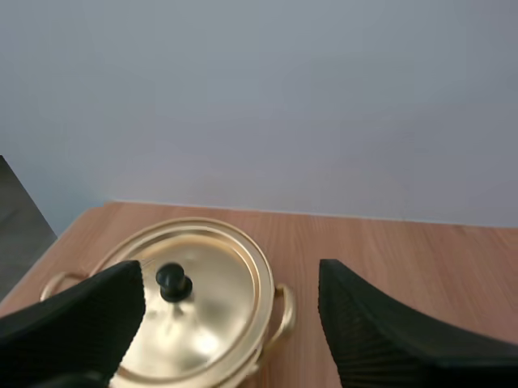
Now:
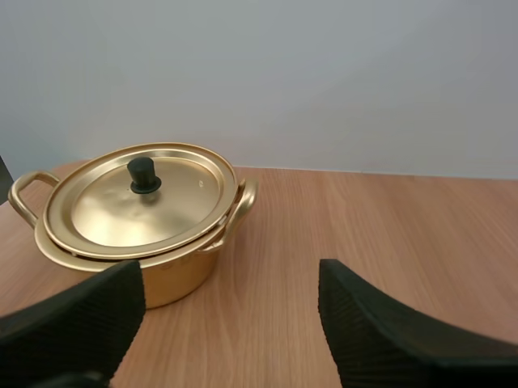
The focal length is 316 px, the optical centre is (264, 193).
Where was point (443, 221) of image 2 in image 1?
[496, 296]
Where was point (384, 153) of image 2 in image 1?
[430, 203]
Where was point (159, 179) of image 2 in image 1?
[190, 280]
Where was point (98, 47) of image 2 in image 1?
[121, 97]
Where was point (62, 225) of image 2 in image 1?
hidden
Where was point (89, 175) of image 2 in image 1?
hidden
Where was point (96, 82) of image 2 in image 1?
[121, 131]
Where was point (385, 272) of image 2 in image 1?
hidden
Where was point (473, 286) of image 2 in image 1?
out of view
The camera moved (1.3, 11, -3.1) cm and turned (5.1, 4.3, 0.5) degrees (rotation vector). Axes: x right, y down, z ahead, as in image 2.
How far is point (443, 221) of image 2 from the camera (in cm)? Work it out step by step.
In image 1: (496, 296)
Lens distortion: small
Without the rotation = (496, 296) rotated by (-5.1, -4.3, -0.5) degrees = (469, 320)
Shift in y = 320 - 221 = 99 px
Pixels from centre = 320 - 193 = 127 px
Depth = (focal length * move down - pixels from centre * move ahead) / shift = (316 * 11 - 127 * (-3.1)) / 99 = (3476 - (-393.7)) / 99 = 3869.7 / 99 = 39.1 cm
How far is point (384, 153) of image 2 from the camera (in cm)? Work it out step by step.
In image 1: (430, 203)
Lens distortion: small
Without the rotation = (430, 203) rotated by (-5.1, -4.3, -0.5) degrees = (402, 229)
Shift in y = 229 - 153 = 76 px
Pixels from centre = 229 - 193 = 36 px
Depth = (focal length * move down - pixels from centre * move ahead) / shift = (316 * 11 - 36 * (-3.1)) / 76 = (3476 - (-111.6)) / 76 = 3587.6 / 76 = 47.2 cm
